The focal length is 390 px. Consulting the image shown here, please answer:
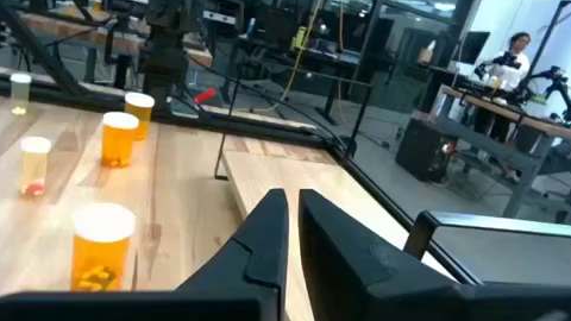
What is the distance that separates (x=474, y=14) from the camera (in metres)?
4.79

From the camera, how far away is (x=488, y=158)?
384.7 cm

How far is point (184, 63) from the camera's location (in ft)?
2.27

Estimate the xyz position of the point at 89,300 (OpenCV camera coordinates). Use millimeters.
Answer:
(-17, 12, 33)

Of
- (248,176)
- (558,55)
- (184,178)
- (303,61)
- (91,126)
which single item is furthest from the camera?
(303,61)

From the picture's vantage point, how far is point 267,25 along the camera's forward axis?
4505 millimetres

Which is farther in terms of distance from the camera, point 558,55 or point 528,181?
point 558,55

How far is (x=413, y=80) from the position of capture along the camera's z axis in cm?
500.0

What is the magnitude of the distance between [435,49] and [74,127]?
506.5cm

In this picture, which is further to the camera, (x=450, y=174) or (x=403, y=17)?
(x=403, y=17)

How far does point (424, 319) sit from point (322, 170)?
54.8 centimetres

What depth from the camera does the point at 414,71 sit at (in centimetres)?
498.2

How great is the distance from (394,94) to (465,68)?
1365 mm

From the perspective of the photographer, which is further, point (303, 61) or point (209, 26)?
point (303, 61)

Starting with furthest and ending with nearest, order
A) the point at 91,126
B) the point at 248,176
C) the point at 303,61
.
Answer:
the point at 303,61, the point at 91,126, the point at 248,176

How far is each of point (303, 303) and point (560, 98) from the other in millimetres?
3707

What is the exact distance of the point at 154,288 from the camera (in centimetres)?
33.1

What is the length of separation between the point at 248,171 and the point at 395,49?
488.0cm

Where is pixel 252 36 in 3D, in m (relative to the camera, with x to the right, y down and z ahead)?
(-0.392, -1.482, 4.526)

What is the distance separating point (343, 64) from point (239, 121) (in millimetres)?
4311

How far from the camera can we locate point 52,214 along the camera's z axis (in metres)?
0.38

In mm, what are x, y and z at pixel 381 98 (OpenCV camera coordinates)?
(1240, -819, 5078)

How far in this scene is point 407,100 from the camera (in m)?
5.05
